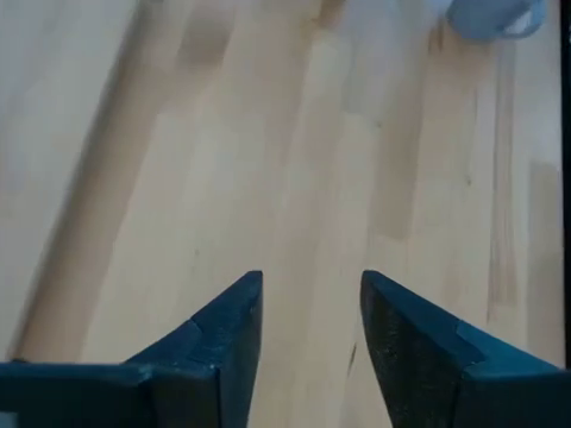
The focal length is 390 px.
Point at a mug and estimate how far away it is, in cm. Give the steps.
Pixel: (481, 18)
Endpoints: (449, 20), (544, 20)
Size in pixels = 544 - 449 = 95 px
Physical size ≈ 10.6 cm
Depth = focal length · physical size / size in pixels = 390 · 10.6 / 95 = 43.5 cm
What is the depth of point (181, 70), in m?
0.41
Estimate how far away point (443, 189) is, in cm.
42.3
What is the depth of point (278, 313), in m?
0.36
